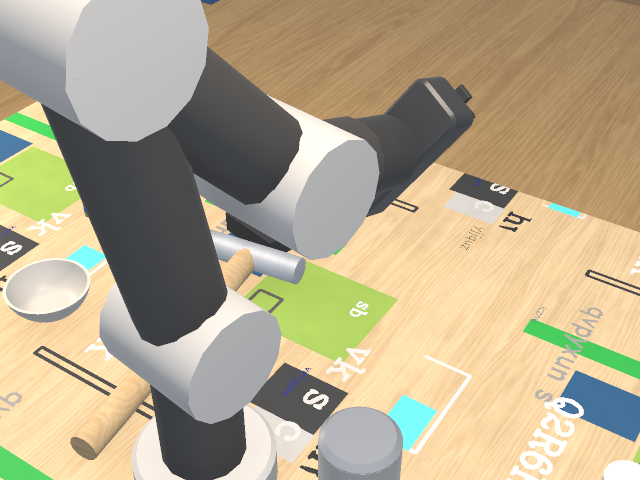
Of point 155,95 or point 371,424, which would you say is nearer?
point 155,95

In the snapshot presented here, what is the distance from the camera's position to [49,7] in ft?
1.274

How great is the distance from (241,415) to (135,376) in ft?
0.459

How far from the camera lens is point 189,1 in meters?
0.420

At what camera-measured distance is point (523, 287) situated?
874 millimetres

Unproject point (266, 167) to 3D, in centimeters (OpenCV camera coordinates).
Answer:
(-3.1, -4.2, 52.7)

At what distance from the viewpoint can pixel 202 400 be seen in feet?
1.862

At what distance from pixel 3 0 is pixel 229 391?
0.942 feet

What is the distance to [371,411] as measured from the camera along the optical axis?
575 mm

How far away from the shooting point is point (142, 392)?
74.2 centimetres

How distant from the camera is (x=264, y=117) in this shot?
514 millimetres

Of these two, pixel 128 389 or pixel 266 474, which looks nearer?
pixel 266 474

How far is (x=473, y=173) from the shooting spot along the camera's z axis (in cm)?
228.6

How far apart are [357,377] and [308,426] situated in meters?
0.069

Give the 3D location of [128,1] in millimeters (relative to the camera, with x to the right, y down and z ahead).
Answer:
(-84, -104, 393)

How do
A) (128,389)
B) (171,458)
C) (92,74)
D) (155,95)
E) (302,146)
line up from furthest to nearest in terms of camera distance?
(128,389), (171,458), (302,146), (155,95), (92,74)

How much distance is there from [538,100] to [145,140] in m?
2.271
